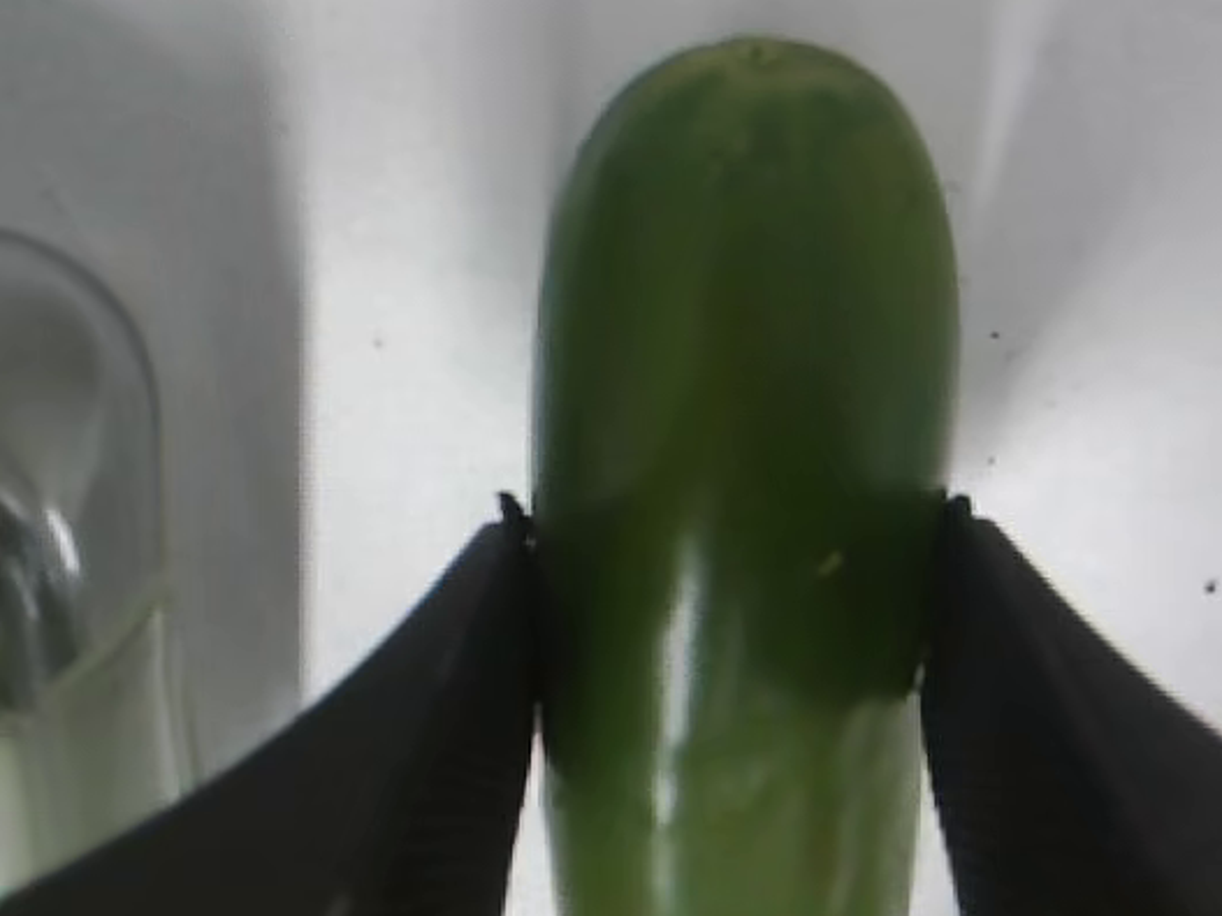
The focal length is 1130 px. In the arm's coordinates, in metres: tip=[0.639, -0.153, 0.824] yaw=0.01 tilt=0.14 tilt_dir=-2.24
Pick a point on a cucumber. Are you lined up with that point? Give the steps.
Cucumber: pixel (740, 307)
Where the gripper would land: (734, 594)
Error right in the image: about 0.000 m
Error up in the image: about 0.036 m
Image right, in the arm's axes = (cos(yaw), sin(yaw)) = (cos(0.01), sin(0.01)) = (1.000, 0.010)
Image up, in the arm's axes = (-sin(yaw), cos(yaw)) = (-0.010, 1.000)
Move = error right * image right + error up * image up = 0.000 * (1.000, 0.010) + 0.036 * (-0.010, 1.000) = (0.000, 0.036) m
Target = tip + move = (0.639, -0.153) + (0.000, 0.036) = (0.639, -0.117) m
Distance to move = sqrt(0.000^2 + 0.036^2) = 0.036 m
Lined up (within 0.02 m)? 0.036 >= 0.02, so no
